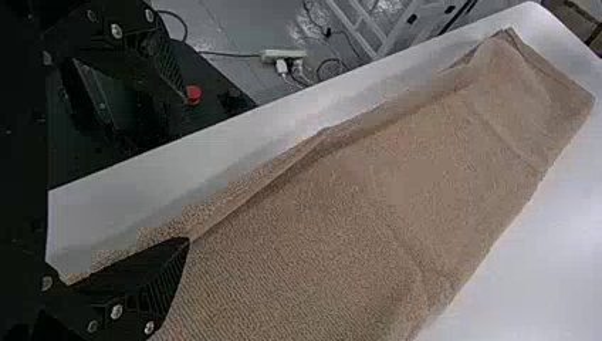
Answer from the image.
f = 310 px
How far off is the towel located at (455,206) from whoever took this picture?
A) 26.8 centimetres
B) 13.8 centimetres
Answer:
A) 26.8 centimetres
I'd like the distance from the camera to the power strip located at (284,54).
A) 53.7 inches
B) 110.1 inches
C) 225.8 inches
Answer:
A) 53.7 inches
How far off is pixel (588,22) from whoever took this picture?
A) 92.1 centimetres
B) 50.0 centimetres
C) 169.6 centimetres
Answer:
C) 169.6 centimetres
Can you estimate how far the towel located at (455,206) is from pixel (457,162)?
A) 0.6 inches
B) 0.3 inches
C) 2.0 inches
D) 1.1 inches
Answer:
C) 2.0 inches
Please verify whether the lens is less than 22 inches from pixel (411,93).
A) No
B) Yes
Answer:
B) Yes
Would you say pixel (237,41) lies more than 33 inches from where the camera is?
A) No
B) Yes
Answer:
B) Yes
